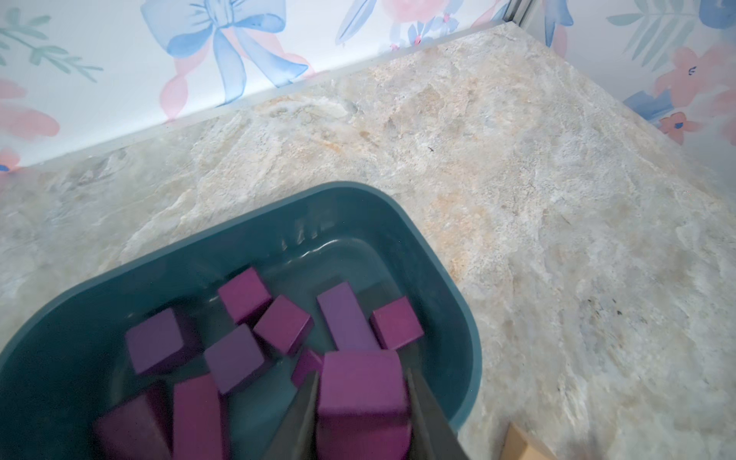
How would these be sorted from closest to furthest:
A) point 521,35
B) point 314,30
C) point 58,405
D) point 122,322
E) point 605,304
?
point 58,405 < point 122,322 < point 605,304 < point 314,30 < point 521,35

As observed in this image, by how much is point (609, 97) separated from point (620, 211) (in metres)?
0.195

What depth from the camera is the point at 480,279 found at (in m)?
0.236

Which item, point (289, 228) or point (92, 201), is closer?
point (289, 228)

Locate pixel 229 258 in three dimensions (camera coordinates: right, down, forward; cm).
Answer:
(-9.9, 1.7, 19.1)

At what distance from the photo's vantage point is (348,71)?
0.359m

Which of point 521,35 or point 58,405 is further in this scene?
point 521,35

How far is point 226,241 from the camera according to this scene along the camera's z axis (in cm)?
17.8

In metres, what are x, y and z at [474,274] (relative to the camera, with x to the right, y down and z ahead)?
(0.103, 0.036, 0.238)

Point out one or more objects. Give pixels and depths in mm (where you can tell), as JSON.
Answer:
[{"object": "storage bin", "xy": [247, 239], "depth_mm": 187}, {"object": "purple brick", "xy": [361, 398]}]

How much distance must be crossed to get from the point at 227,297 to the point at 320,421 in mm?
144

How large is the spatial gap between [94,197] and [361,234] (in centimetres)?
25.8

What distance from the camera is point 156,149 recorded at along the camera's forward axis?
27.6 cm

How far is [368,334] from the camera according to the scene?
0.192 m

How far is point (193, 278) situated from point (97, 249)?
11.7 cm

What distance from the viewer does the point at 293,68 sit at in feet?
1.144

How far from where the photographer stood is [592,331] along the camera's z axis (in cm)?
22.4

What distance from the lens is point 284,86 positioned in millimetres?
348
